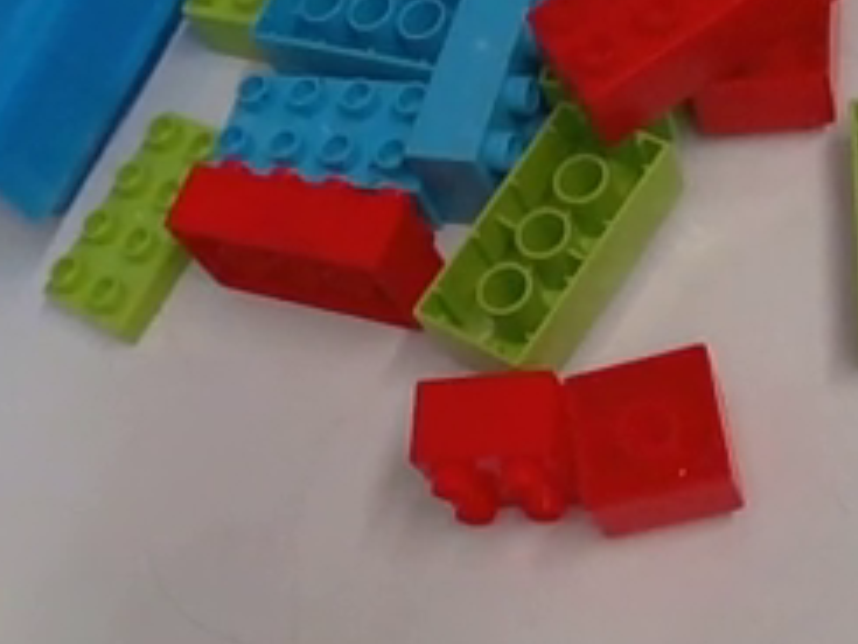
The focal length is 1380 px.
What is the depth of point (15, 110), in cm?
35.2
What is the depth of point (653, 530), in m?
0.304
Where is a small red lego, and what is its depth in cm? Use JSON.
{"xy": [656, 467], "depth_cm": 28.5}
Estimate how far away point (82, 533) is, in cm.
35.7
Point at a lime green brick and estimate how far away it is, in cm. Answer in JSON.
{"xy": [579, 204], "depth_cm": 31.7}
